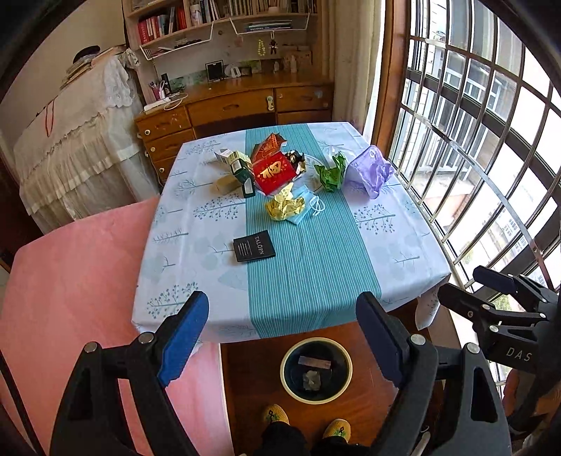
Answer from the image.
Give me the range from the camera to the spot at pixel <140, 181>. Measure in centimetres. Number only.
119.2
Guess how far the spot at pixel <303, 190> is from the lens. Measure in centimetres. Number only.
46.1
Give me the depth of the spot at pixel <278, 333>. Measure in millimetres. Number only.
409
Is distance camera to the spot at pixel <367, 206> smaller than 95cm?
Yes.
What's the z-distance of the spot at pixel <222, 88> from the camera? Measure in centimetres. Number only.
101.1
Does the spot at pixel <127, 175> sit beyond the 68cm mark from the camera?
Yes.
